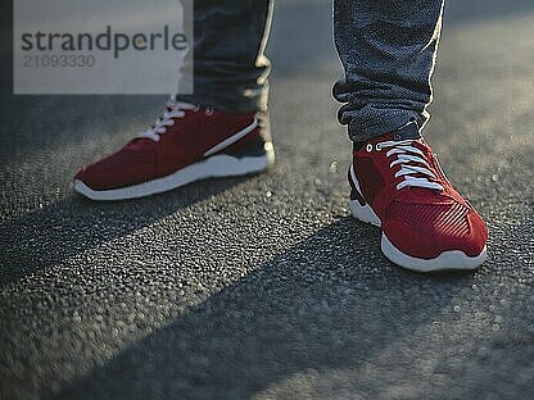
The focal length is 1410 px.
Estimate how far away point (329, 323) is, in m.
1.50
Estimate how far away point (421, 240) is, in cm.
159.4
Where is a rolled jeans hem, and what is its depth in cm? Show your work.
Location: (229, 100)
Opposite edges: (177, 98), (266, 101)
Size in the image = sqrt((266 - 177)^2 + (101 - 98)^2) = 89 px
Real size ≈ 12.0 cm
Distance = focal length * real size / size in the image = 1410 * 12.0 / 89 = 190.1 cm
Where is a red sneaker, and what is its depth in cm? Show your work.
Location: (181, 153)
Opposite edges: (73, 186), (268, 127)
Size in the image = sqrt((268 - 73)^2 + (186 - 127)^2) = 204 px
Real size ≈ 27.3 cm
Distance = focal length * real size / size in the image = 1410 * 27.3 / 204 = 188.7 cm
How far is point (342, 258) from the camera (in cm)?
165.2
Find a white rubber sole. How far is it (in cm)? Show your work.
Location: (184, 176)
Opposite edges: (76, 191), (274, 158)
Size in the image = sqrt((274 - 76)^2 + (191 - 158)^2) = 201 px
Real size ≈ 27.2 cm
Distance = focal length * real size / size in the image = 1410 * 27.2 / 201 = 190.8 cm
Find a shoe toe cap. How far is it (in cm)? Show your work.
Location: (437, 230)
Opposite edges: (383, 227), (487, 232)
Size in the image = sqrt((487 - 383)^2 + (232 - 227)^2) = 104 px
Real size ≈ 11.9 cm
Distance = focal length * real size / size in the image = 1410 * 11.9 / 104 = 161.3 cm
